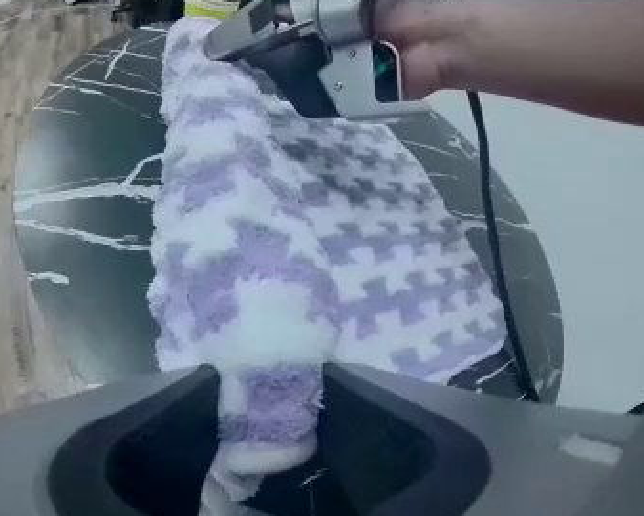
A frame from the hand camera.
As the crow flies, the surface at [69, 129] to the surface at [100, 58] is 15.1 cm.
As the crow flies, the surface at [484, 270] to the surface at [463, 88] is 23.2 cm.
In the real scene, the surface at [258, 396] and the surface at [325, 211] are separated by 18.7 cm, point to point.
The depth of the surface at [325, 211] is 25.7 cm.
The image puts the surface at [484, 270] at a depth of 34.2 cm.
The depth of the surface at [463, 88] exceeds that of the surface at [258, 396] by 8.0 cm.
